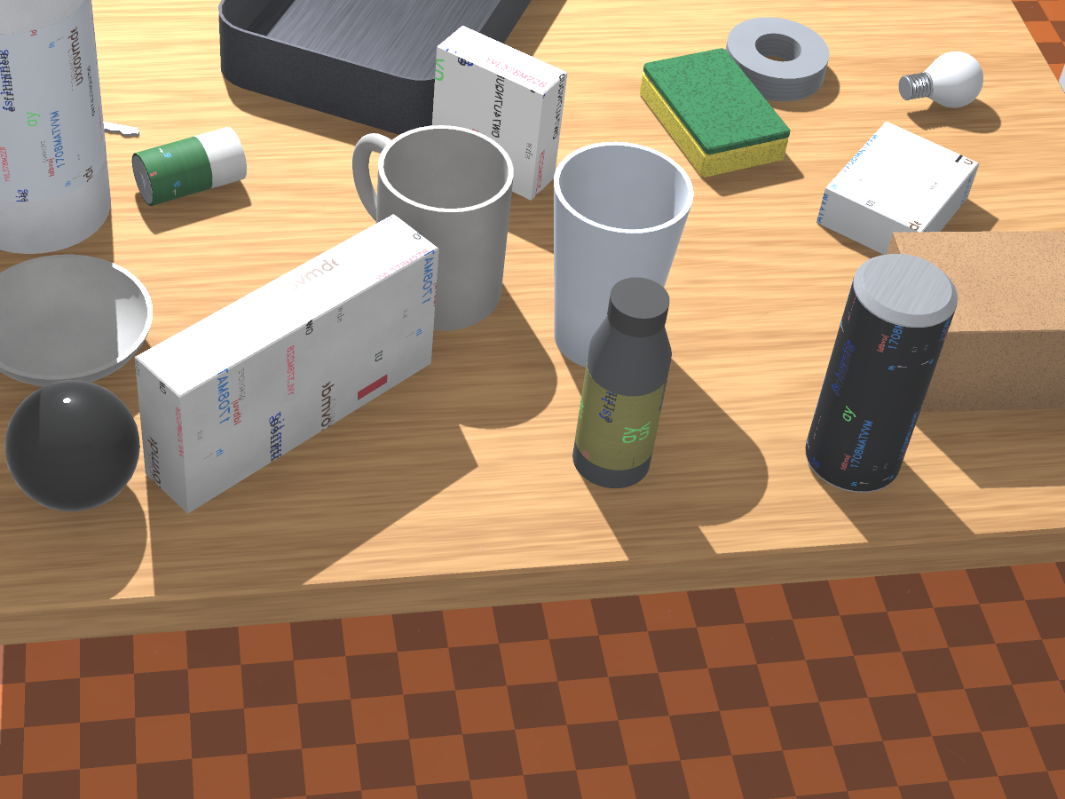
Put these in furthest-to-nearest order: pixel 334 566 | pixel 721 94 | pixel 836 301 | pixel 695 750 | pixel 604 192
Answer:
pixel 695 750 → pixel 721 94 → pixel 836 301 → pixel 604 192 → pixel 334 566

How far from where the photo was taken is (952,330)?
1.020 metres

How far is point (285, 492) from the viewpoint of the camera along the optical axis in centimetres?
98.3

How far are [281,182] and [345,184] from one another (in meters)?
0.039

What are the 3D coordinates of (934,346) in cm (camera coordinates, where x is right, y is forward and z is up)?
(20.2, 94.0, 2.7)

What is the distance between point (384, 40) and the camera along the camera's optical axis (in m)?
1.260

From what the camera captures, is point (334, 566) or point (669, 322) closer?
point (334, 566)

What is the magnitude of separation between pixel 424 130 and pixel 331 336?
0.514ft

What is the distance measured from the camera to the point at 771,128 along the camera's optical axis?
1194 mm

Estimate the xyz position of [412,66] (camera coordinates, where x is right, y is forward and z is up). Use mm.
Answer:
(-80, 1243, 222)

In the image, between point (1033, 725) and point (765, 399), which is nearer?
point (765, 399)

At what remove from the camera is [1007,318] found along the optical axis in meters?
1.031

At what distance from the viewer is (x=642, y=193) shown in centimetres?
104.3

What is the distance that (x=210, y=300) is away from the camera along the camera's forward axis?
1077 mm

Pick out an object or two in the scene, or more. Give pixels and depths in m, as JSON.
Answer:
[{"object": "mug", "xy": [445, 183], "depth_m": 1.090}, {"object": "bulb", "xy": [945, 81], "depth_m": 1.243}]

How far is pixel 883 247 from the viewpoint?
1.153m

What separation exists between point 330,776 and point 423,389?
0.666 meters

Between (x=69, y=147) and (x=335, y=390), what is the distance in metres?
0.212
